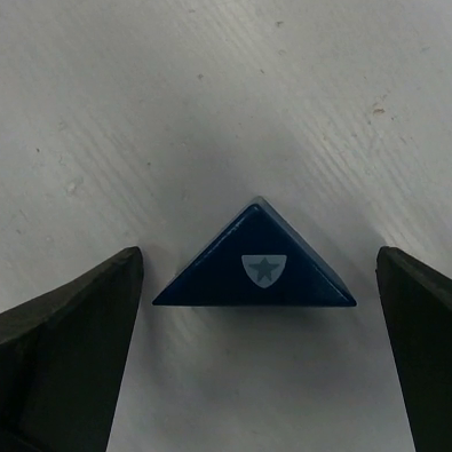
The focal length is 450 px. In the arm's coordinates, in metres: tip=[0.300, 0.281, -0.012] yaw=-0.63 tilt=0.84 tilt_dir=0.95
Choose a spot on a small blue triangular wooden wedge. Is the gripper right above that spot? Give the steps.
Small blue triangular wooden wedge: pixel (255, 276)
Where the gripper would land: (262, 247)
Offset right in the picture ≈ -0.001 m
Offset up in the picture ≈ -0.003 m
Picture right, in the arm's axes = (cos(yaw), sin(yaw)) = (cos(-0.63), sin(-0.63)) = (0.808, -0.589)
Picture up, in the arm's axes = (-sin(yaw), cos(yaw)) = (0.589, 0.808)
Move = offset right × picture right + offset up × picture up = -0.001 × (0.808, -0.589) + (-0.003) × (0.589, 0.808) = (-0.003, -0.002) m
New position = tip + move = (0.300, 0.281) + (-0.003, -0.002) = (0.297, 0.279) m
Length of the move = √((-0.003)² + (-0.002)²) = 0.004 m
Lined up (within 0.02 m)? 0.004 < 0.02, so yes
